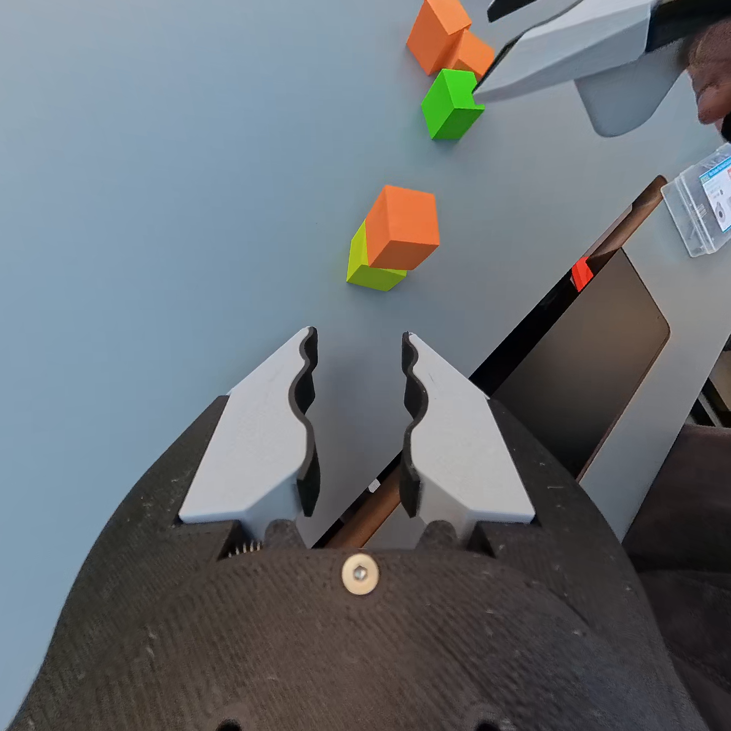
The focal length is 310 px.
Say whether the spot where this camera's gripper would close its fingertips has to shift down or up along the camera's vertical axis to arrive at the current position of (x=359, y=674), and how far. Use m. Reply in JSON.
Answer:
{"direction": "down", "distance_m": 0.055}

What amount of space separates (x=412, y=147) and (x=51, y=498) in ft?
0.86

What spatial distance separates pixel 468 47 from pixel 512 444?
0.25 m

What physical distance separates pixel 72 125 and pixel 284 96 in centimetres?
10.3

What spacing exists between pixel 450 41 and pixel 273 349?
227mm

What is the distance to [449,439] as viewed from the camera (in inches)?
3.15

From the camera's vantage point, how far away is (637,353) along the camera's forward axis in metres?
0.26

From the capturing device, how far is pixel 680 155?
1.061ft

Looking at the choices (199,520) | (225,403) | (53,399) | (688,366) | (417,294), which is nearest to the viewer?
(199,520)

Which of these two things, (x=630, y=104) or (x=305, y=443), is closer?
(x=305, y=443)

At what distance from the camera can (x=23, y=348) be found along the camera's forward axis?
0.12m

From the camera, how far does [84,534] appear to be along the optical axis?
123 mm

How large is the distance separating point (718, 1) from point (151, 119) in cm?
22.0

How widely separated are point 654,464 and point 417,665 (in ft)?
1.04

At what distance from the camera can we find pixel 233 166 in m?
0.16

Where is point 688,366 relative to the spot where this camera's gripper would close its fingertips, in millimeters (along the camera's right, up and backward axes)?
(303, -15, -135)

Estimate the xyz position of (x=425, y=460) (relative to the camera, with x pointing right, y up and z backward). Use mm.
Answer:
(15, -23, -74)

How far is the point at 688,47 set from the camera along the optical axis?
11.8 cm

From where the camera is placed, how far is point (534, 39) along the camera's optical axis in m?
0.12

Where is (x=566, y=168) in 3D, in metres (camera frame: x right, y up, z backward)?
(0.168, 0.164, -0.256)

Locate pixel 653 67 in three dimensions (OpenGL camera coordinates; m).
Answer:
(0.117, 0.121, -0.125)

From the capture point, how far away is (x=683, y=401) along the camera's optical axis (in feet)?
0.91

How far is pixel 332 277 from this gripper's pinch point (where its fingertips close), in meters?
0.04

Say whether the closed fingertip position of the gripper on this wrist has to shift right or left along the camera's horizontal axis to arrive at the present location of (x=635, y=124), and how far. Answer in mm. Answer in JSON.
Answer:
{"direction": "right", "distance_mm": 127}

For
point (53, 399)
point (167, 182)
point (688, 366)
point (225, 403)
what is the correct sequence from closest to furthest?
point (225, 403), point (53, 399), point (167, 182), point (688, 366)

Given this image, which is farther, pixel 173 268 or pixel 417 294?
pixel 417 294
